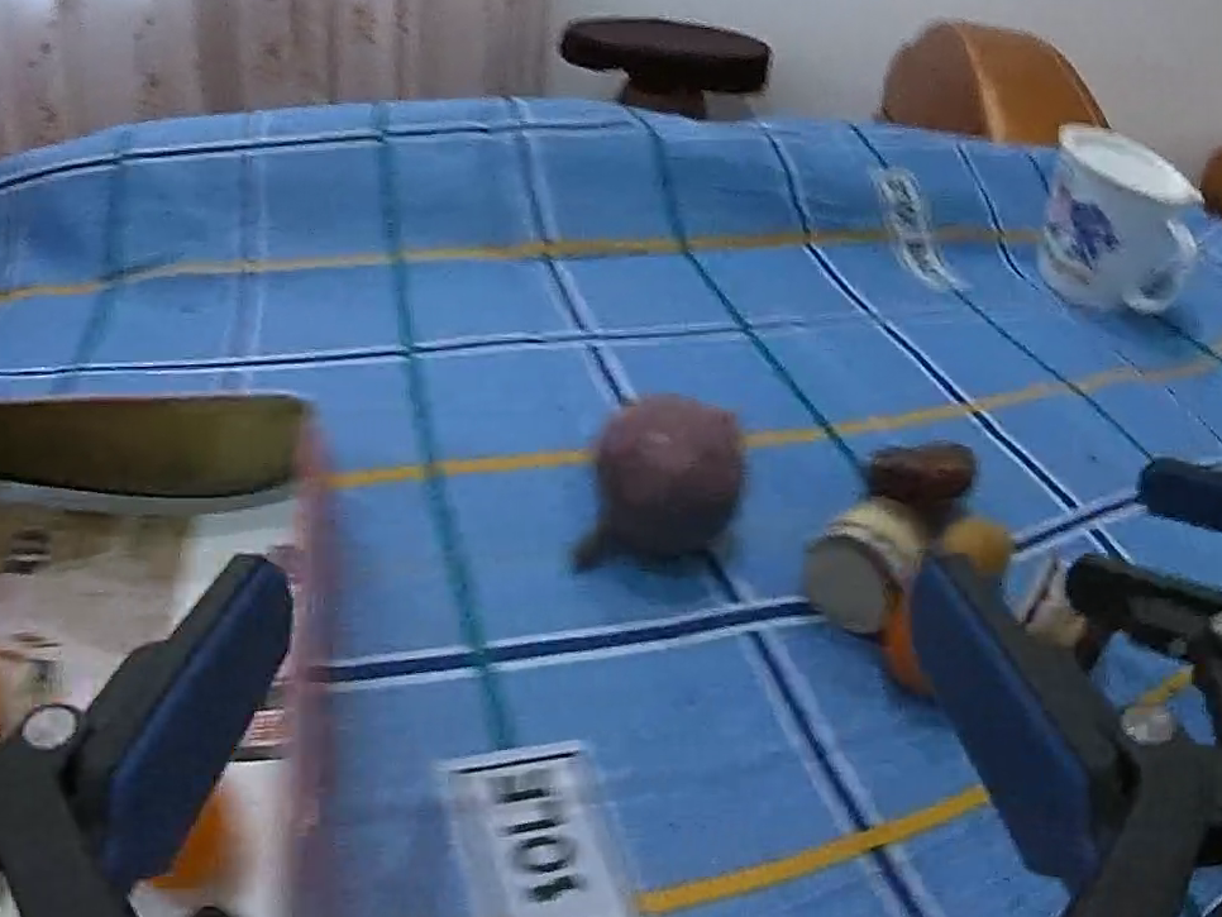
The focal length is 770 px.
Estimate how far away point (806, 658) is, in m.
0.206
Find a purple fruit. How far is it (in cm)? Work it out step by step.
Pixel: (671, 453)
Endpoints: (653, 558), (681, 395)
Size in pixels = √((681 − 653)² + (558 − 395)²) = 165 px
Physical size ≈ 5.0 cm
Distance from the camera = focal length × physical size ÷ size in pixels = 770 × 5.0 ÷ 165 = 23.3 cm
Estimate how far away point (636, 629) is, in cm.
21.3
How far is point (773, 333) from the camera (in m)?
0.360
